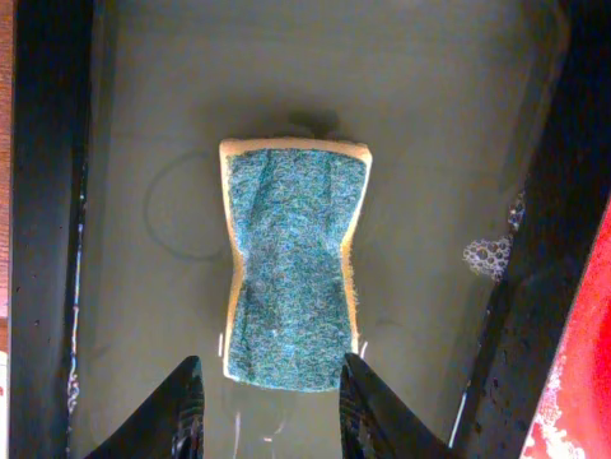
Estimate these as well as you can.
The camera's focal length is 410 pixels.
Q1. Work out how far the gripper fingertips are from the sponge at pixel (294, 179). (Unit: inches) Number only.
A1. 2.8

